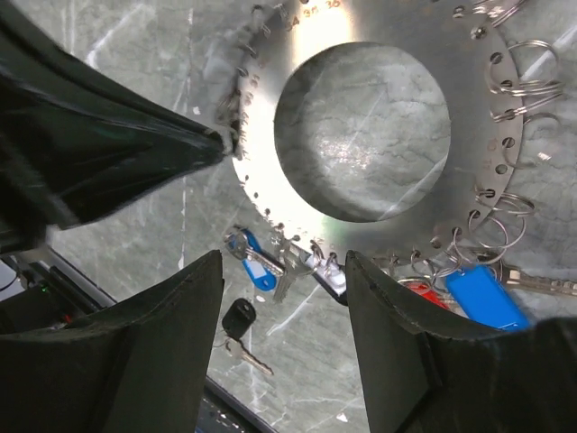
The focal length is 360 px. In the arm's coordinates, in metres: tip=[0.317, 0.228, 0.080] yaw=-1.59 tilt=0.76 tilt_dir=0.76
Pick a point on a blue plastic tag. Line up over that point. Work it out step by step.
Blue plastic tag: at (475, 289)
Where the gripper would land: (352, 212)
Offset right in the image ≈ 0.068 m
Offset up in the image ≈ -0.024 m
Image right, in the arm's axes = (cos(yaw), sin(yaw)) = (cos(-1.59), sin(-1.59)) = (-0.019, -1.000)
Image up, in the arm's axes = (-sin(yaw), cos(yaw)) = (1.000, -0.019)
Move = offset right × image right + offset up × image up = 0.068 × (-0.019, -1.000) + (-0.024) × (1.000, -0.019) = (-0.025, -0.068) m
Goal = tip + move = (0.317, 0.228) + (-0.025, -0.068) = (0.292, 0.160) m
Distance to move = √((-0.025)² + (-0.068)²) = 0.072 m
Lined up already (within 0.02 m)? 0.072 ≥ 0.02, so no
